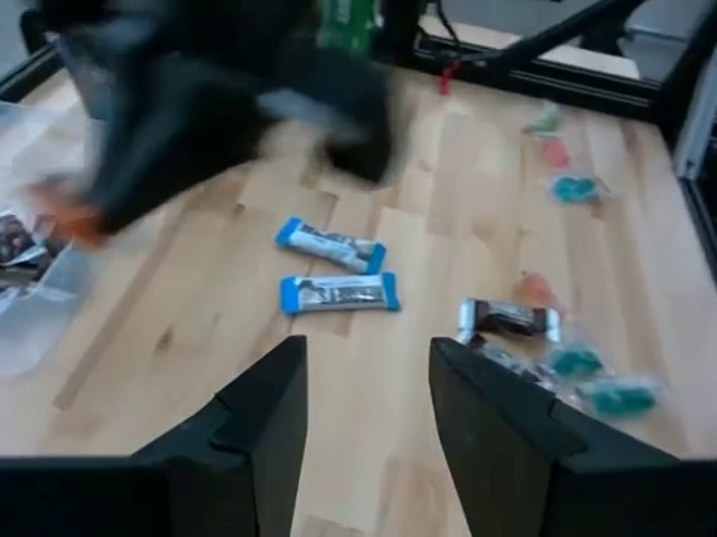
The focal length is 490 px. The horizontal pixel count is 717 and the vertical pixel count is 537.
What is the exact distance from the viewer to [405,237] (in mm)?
447

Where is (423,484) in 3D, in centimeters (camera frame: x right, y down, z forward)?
(4.1, 13.7, 30.7)

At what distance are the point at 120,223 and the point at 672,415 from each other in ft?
1.295

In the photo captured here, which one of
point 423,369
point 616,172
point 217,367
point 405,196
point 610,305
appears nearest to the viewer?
point 217,367

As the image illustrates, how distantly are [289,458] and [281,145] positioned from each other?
462 mm

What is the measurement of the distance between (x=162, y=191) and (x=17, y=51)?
8.035 feet

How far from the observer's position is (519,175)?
20.99 inches

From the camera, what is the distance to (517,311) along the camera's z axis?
393mm

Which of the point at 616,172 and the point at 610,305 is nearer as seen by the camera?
the point at 610,305

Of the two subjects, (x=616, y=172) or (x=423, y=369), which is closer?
(x=423, y=369)

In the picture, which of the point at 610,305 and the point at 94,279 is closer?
the point at 94,279

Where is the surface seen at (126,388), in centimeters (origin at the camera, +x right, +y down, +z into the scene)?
(-15.7, 8.1, 31.5)

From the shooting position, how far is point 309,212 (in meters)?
0.449

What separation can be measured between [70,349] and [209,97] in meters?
0.241

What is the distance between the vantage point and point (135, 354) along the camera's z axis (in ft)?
1.089

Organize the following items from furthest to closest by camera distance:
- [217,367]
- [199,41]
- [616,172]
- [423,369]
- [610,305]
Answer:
[616,172]
[610,305]
[423,369]
[217,367]
[199,41]

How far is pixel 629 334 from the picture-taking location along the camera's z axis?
16.26 inches

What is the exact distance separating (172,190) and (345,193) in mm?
281

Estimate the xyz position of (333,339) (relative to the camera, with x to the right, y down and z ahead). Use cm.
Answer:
(-1.9, 5.4, 36.5)

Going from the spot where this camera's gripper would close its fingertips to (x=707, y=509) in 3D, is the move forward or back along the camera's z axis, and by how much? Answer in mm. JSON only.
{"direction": "back", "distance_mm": 70}

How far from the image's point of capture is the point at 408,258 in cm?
43.1

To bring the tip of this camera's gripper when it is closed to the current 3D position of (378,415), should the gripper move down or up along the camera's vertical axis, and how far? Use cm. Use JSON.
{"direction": "down", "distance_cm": 8.1}

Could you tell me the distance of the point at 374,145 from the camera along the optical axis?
0.583 feet

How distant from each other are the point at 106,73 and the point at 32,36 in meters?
0.509

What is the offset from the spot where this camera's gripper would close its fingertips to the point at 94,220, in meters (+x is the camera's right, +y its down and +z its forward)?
(-0.108, -0.040, 0.077)

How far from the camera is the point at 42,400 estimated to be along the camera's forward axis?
300 mm

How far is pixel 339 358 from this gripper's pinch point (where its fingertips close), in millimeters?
251
